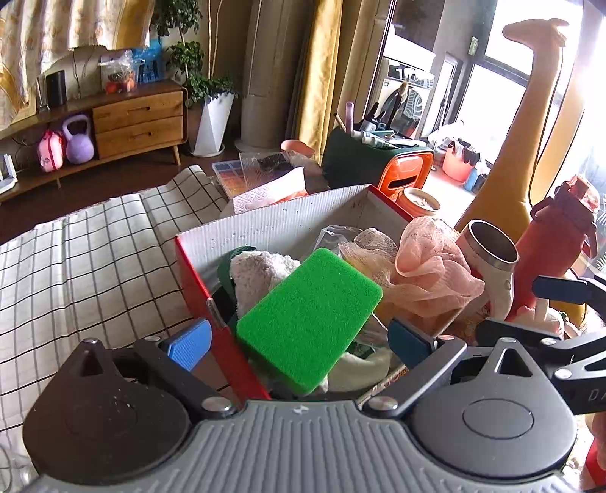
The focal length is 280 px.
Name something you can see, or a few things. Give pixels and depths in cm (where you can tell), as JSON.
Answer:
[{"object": "checked cloth", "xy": [87, 265], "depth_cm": 32.2}, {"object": "red cardboard box", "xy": [280, 224], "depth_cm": 32.8}, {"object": "pink mesh bath pouf", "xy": [428, 273]}, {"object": "green sponge", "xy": [309, 316], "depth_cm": 19.3}, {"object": "white towel", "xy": [257, 273], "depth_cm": 25.5}]

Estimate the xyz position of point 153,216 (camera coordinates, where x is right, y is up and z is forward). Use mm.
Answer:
(-238, 57, 416)

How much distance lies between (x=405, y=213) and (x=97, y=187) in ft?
4.976

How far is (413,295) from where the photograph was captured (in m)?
0.251

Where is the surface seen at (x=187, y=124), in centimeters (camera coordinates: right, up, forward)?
(-62.8, 71.0, 138.3)

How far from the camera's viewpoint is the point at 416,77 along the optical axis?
1570mm

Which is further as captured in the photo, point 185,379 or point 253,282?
point 253,282

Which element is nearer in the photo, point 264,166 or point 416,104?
point 264,166

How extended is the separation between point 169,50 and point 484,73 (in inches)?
100.67

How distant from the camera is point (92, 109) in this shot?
37.52 inches

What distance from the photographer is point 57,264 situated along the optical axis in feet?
1.013

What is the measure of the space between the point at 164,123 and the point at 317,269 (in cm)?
142.3

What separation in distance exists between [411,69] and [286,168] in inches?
66.00

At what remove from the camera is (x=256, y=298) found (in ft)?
0.829

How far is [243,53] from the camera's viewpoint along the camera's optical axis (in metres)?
1.356

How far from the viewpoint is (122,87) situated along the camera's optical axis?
3.507ft

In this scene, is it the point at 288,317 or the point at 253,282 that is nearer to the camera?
the point at 288,317

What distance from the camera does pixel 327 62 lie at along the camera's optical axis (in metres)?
1.232
